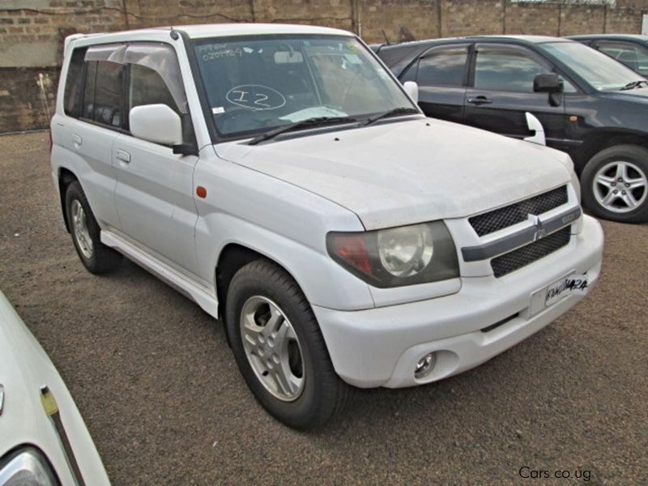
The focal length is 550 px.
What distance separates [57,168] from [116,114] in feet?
4.25

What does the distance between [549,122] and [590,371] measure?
3.53 meters

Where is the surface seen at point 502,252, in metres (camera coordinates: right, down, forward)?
(0.76, 0.04, 2.34)

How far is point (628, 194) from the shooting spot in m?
5.37

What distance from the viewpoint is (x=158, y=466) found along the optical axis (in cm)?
251

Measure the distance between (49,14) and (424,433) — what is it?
13.8 meters

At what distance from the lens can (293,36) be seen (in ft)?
11.7

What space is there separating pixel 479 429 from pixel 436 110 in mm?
4673

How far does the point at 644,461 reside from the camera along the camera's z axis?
2.35 meters

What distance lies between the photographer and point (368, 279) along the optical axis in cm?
218

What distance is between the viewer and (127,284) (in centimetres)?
453

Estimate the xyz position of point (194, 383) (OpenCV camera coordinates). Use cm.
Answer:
(-73, 80, 311)

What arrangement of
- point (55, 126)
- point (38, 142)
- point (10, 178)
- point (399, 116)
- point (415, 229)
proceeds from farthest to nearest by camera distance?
1. point (38, 142)
2. point (10, 178)
3. point (55, 126)
4. point (399, 116)
5. point (415, 229)

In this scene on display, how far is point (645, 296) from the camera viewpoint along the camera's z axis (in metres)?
3.80

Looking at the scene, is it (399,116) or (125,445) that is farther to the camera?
(399,116)

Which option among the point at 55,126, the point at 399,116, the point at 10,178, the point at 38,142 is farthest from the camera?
the point at 38,142

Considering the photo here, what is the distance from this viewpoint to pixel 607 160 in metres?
5.40

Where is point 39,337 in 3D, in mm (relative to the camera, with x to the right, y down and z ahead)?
(-1942, 644, 3734)

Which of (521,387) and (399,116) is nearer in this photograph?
(521,387)

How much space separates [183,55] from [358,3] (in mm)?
16233

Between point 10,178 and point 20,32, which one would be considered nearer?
point 10,178

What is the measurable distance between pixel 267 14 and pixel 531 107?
473 inches

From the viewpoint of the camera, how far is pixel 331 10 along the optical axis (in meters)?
17.1
